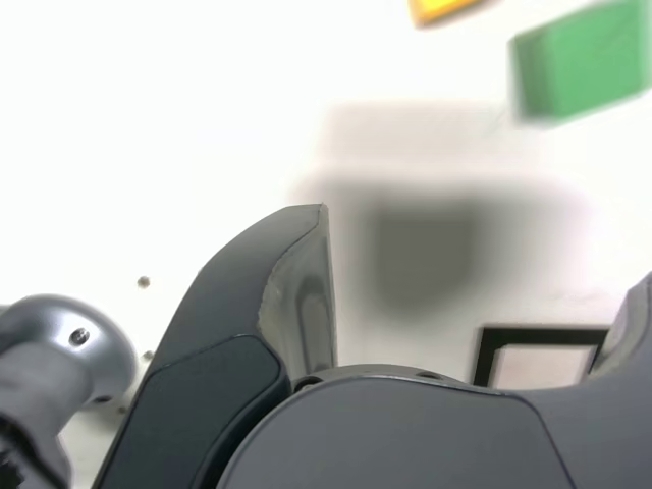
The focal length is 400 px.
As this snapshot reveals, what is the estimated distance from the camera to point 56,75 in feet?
0.714

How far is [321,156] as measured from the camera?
22.8cm

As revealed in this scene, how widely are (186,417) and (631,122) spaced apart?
253 millimetres

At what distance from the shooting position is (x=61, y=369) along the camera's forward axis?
26.8 cm

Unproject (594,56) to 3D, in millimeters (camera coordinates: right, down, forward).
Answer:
(113, -78, 164)

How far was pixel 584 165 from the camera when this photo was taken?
8.66 inches

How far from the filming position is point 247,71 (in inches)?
8.30

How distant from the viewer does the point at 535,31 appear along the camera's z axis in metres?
0.194

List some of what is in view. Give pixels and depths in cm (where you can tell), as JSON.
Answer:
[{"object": "yellow cube", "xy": [444, 9]}, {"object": "green cube", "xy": [583, 60], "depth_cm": 16.5}]

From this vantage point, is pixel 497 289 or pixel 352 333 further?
pixel 352 333

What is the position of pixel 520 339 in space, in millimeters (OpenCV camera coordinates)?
(136, 65, 273)

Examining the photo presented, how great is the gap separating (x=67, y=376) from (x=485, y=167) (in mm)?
302

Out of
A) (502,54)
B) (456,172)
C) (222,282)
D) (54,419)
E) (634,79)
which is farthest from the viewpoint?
(54,419)

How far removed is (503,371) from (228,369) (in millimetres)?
272

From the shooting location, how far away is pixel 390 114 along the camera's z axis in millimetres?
215

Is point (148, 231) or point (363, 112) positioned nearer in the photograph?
point (363, 112)

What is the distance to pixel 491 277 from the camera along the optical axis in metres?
0.254

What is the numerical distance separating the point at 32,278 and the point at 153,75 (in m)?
0.173
